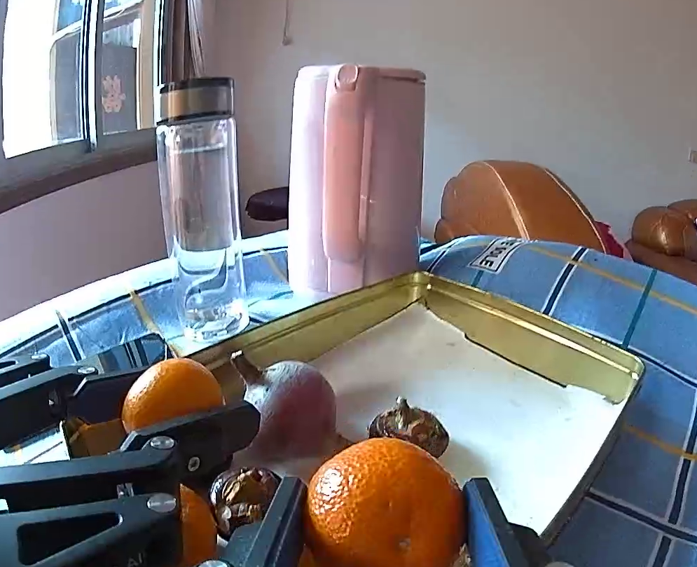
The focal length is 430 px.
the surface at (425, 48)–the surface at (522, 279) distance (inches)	87.4
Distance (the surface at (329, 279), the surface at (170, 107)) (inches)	8.4
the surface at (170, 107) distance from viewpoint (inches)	11.6
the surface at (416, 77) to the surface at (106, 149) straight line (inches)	61.6
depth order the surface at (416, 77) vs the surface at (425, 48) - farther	surface at (425, 48)
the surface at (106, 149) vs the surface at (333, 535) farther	surface at (106, 149)
